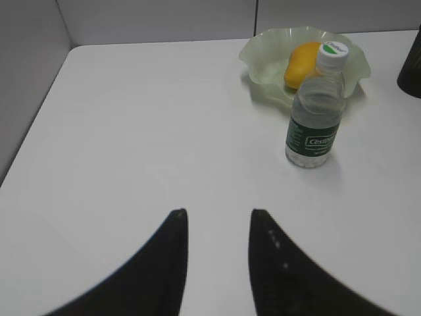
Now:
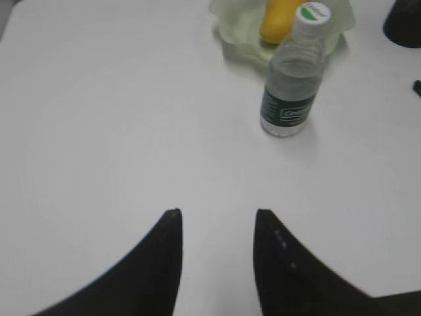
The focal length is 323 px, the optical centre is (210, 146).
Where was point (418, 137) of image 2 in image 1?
out of view
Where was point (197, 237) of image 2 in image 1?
[224, 253]
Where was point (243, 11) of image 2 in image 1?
[269, 64]
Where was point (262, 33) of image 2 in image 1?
[286, 78]
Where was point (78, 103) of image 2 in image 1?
[120, 132]
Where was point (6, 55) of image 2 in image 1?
[60, 92]
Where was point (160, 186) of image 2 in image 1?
[190, 204]
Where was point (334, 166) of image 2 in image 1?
[357, 195]
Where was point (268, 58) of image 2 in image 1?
[292, 99]
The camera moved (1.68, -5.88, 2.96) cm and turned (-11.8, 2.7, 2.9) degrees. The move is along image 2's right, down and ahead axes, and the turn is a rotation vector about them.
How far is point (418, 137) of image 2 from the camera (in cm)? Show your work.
Same point in image 1: out of view, so can't triangulate
Depth ≈ 41.9 cm
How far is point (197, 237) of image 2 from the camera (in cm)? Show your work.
Same point in image 1: (224, 253)
Lens distortion: small
Without the rotation = (224, 253) rotated by (11.8, -2.7, -2.9) degrees = (212, 182)
Disparity in y = 182 - 237 = -55 px
Pixels from centre = 182 - 146 = 36 px
Depth = (focal length * move down - pixels from centre * move ahead) / disparity = (323 * (-5.88) - 36 * 2.96) / (-55) = (-1899.24 - 106.56) / (-55) = -2005.8 / (-55) = 36.5 cm
